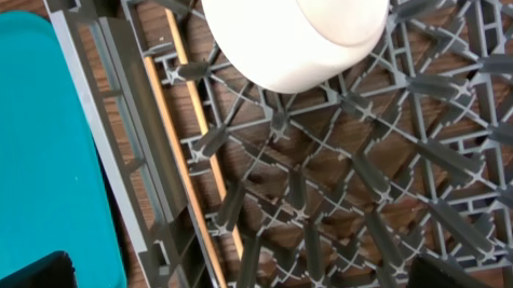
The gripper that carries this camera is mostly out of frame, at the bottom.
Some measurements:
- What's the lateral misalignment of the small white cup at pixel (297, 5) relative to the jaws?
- Right by 1.1 inches.
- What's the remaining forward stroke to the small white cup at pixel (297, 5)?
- 4.4 inches.
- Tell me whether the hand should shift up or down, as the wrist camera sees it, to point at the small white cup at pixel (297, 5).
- Up.
